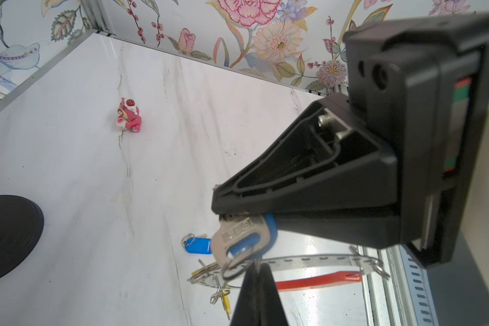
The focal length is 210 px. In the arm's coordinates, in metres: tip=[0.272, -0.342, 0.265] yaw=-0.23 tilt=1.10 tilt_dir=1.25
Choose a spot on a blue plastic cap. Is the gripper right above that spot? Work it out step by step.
Blue plastic cap: pixel (238, 234)
Where the gripper would land: (225, 305)
Gap right in the picture ≈ -0.011 m (as if seen from straight overhead; perspective puts the point's pixel right of the landing spot)
Gap up in the picture ≈ 0.013 m
Picture right, in the arm's axes = (cos(yaw), sin(yaw)) = (cos(-0.23), sin(-0.23)) = (0.974, -0.228)
Picture up, in the arm's axes = (-sin(yaw), cos(yaw)) = (0.228, 0.974)
Move = gap right × picture right + gap up × picture up = -0.011 × (0.974, -0.228) + 0.013 × (0.228, 0.974) = (-0.008, 0.015) m
Target = tip + move = (0.272, -0.342) + (-0.008, 0.015) = (0.264, -0.327) m
Distance to move = √((-0.008)² + 0.015²) = 0.017 m
Lined up (within 0.02 m)? 0.017 < 0.02, so yes
